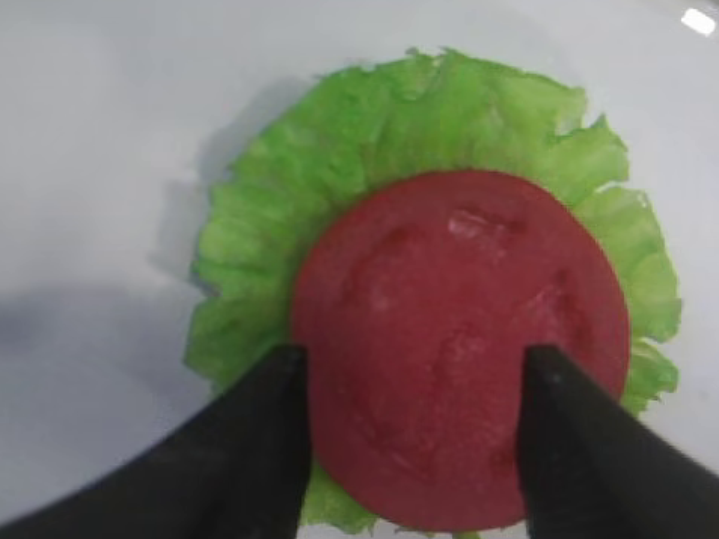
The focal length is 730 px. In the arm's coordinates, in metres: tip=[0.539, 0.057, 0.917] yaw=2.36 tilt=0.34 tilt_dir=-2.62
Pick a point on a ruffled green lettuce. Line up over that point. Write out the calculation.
Ruffled green lettuce: at (380, 125)
Where the gripper would land: (404, 365)
Offset right in the picture: about -0.003 m
Offset up in the picture: about 0.052 m
Picture right, in the arm's axes = (cos(yaw), sin(yaw)) = (cos(2.36), sin(2.36)) = (-0.710, 0.704)
Picture up, in the arm's axes = (-sin(yaw), cos(yaw)) = (-0.704, -0.710)
Move = offset right * picture right + offset up * picture up = -0.003 * (-0.710, 0.704) + 0.052 * (-0.704, -0.710) = (-0.034, -0.039) m
New position = tip + move = (0.539, 0.057) + (-0.034, -0.039) = (0.505, 0.018) m
Distance to move = sqrt((-0.034)^2 + (-0.039)^2) = 0.052 m
Already lined up (within 0.02 m)? 0.052 >= 0.02, so no
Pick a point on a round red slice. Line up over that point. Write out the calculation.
Round red slice: at (454, 271)
Where the gripper would land: (404, 365)
Offset right in the picture: about 0.011 m
Offset up in the picture: about 0.019 m
Picture right, in the arm's axes = (cos(yaw), sin(yaw)) = (cos(2.36), sin(2.36)) = (-0.710, 0.704)
Picture up, in the arm's axes = (-sin(yaw), cos(yaw)) = (-0.704, -0.710)
Move = offset right * picture right + offset up * picture up = 0.011 * (-0.710, 0.704) + 0.019 * (-0.704, -0.710) = (-0.021, -0.006) m
New position = tip + move = (0.539, 0.057) + (-0.021, -0.006) = (0.518, 0.051) m
Distance to move = sqrt((-0.021)^2 + (-0.006)^2) = 0.022 m
Already lined up (within 0.02 m)? 0.022 >= 0.02, so no
